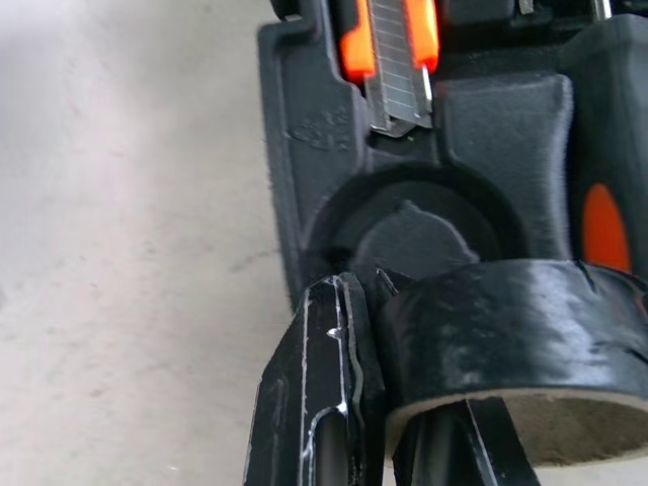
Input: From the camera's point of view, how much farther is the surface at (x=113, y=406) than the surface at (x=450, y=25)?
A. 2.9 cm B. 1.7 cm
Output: A. 2.9 cm
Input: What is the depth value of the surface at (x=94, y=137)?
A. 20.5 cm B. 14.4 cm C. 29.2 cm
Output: B. 14.4 cm
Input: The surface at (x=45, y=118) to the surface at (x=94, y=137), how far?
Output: 2.3 cm.
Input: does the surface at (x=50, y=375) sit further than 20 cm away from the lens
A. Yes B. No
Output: B. No
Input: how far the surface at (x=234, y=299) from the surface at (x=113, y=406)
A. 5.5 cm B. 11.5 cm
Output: A. 5.5 cm
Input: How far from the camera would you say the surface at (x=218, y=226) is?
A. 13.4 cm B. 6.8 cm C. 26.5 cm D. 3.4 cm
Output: A. 13.4 cm
